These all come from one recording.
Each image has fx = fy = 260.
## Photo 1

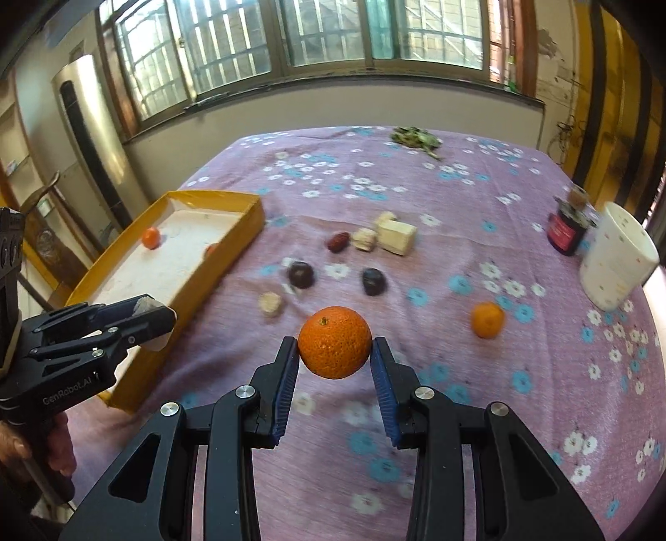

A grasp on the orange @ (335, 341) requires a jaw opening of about 34 mm.
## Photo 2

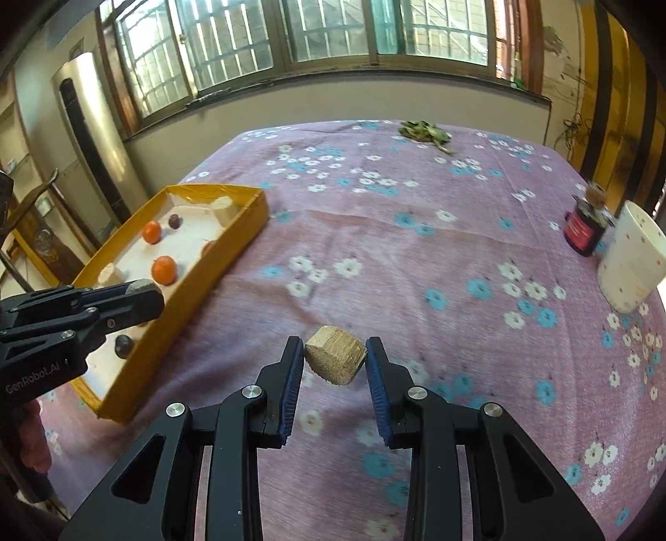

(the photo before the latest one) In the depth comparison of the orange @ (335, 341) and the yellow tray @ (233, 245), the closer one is the orange.
